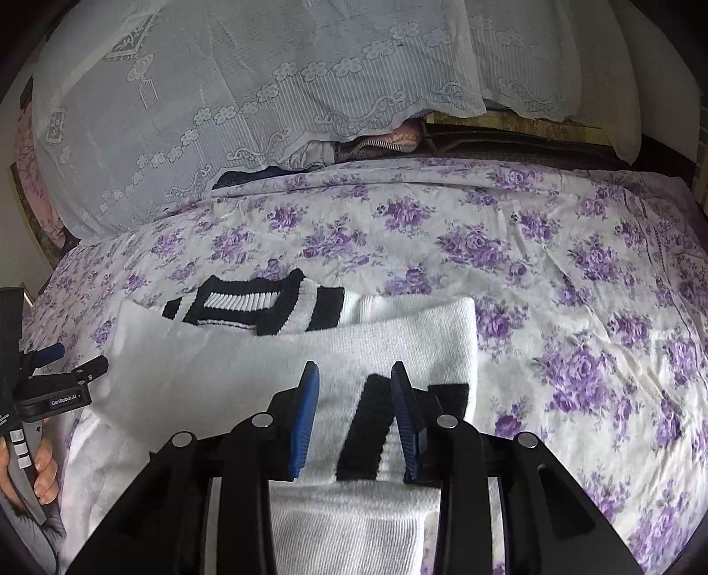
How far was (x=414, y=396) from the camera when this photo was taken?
9.0cm

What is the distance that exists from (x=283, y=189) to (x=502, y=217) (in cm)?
30.7

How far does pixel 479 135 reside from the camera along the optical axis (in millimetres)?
390

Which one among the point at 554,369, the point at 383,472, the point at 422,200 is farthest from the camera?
the point at 422,200

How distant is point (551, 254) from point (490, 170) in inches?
5.16

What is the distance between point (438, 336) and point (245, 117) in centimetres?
55.8

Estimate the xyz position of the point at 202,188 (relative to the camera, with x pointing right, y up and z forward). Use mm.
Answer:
(-372, 272, 543)

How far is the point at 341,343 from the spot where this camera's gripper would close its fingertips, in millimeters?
61

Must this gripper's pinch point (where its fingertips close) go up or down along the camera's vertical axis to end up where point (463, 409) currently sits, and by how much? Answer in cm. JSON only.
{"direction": "down", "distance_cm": 2.2}

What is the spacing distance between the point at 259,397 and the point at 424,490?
4.51 inches

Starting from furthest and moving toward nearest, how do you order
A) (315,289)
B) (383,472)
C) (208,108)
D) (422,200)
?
1. (208,108)
2. (422,200)
3. (315,289)
4. (383,472)

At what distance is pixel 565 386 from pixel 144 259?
571mm

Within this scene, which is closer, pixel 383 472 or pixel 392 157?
pixel 383 472

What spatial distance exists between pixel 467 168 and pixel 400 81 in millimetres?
216

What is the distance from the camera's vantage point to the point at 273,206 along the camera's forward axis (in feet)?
1.19

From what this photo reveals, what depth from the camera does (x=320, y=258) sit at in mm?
287

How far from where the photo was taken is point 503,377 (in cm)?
15.4

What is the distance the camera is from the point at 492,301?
198 millimetres

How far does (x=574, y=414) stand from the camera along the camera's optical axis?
0.392 ft

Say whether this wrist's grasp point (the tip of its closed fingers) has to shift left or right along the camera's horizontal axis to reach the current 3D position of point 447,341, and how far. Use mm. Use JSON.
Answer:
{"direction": "right", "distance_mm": 60}

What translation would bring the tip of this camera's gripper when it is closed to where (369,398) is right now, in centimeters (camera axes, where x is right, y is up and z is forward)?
(0.7, -2.1, 2.4)

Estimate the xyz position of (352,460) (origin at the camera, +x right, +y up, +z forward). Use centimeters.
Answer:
(-0.2, -8.3, 12.5)

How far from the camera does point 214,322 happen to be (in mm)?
241

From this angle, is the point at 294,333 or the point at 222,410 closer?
the point at 222,410

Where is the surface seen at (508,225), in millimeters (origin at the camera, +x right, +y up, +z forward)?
(168, 83, 258)

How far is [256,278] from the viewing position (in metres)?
0.28

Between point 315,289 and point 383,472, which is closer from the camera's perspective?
point 383,472
